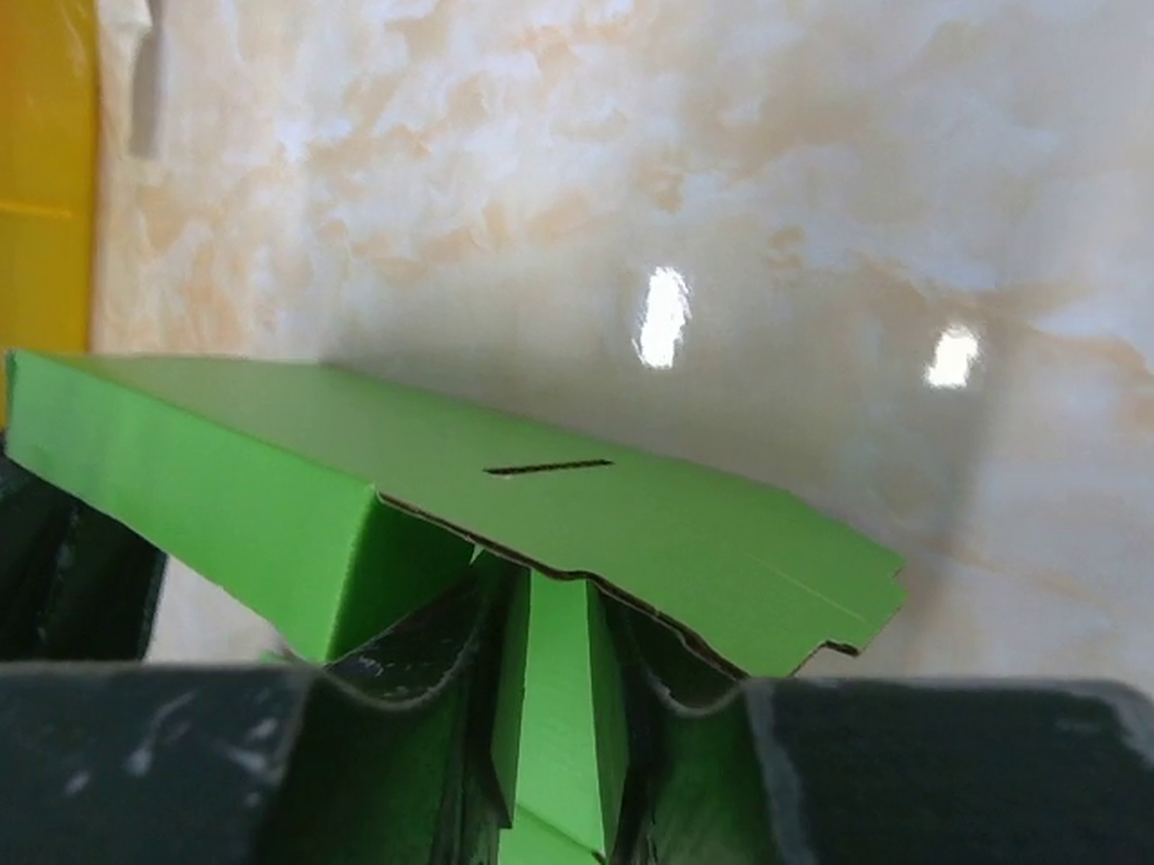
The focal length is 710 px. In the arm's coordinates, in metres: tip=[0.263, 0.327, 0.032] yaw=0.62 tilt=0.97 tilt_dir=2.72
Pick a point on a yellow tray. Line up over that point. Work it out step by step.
Yellow tray: at (45, 35)
Spot straight below the gripper: (559, 534)
Gap right in the picture ≈ -0.225 m
Gap up in the picture ≈ 0.156 m
Picture right, in the arm's axes = (cos(yaw), sin(yaw)) = (cos(0.62), sin(0.62)) = (0.814, 0.581)
Picture up, in the arm's axes = (-sin(yaw), cos(yaw)) = (-0.581, 0.814)
Move = gap right × picture right + gap up × picture up = -0.225 × (0.814, 0.581) + 0.156 × (-0.581, 0.814) = (-0.274, -0.004) m
New position = tip + move = (0.263, 0.327) + (-0.274, -0.004) = (-0.011, 0.323) m
Length of the move = √((-0.274)² + (-0.004)²) = 0.274 m
Lined up to begin with (within 0.02 m)? 0.274 ≥ 0.02, so no
